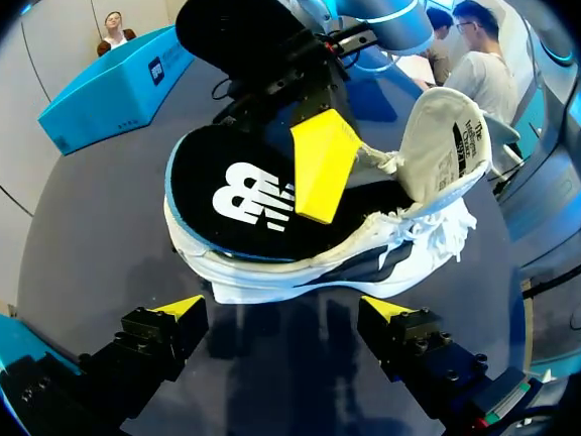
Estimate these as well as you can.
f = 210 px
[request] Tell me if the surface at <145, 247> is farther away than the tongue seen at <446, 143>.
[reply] yes
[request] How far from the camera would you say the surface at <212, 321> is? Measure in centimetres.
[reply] about 17.2 centimetres
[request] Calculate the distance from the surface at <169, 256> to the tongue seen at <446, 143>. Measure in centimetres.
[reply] about 25.4 centimetres
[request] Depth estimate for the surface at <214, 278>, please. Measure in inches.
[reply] about 5.1 inches
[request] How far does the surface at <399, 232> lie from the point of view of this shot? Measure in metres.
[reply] about 0.119 metres
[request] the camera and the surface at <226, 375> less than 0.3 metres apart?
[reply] yes
